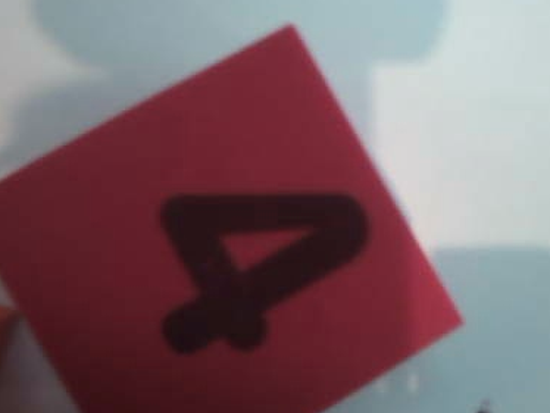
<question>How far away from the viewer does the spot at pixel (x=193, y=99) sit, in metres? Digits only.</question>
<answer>0.087</answer>
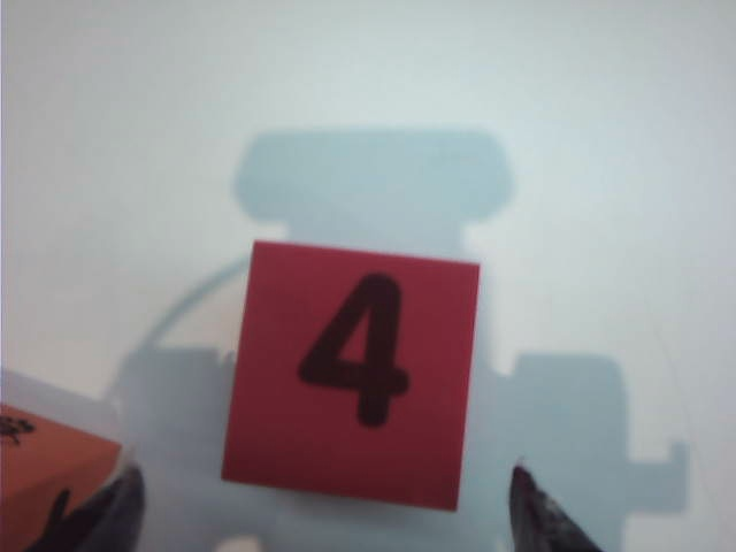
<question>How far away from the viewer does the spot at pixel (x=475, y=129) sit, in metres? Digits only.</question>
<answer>0.162</answer>
